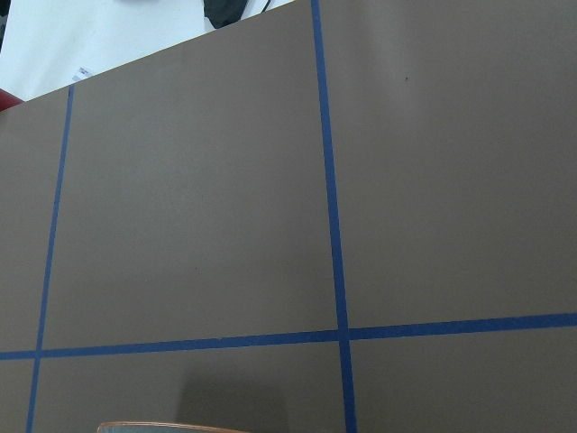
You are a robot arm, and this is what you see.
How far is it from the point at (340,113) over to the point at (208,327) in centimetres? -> 26.9 centimeters.
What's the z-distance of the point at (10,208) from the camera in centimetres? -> 63.3 centimeters.
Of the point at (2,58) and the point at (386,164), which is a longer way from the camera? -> The point at (2,58).
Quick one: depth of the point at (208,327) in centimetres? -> 44.7 centimeters.
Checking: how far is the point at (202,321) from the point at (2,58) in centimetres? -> 90.5 centimeters.
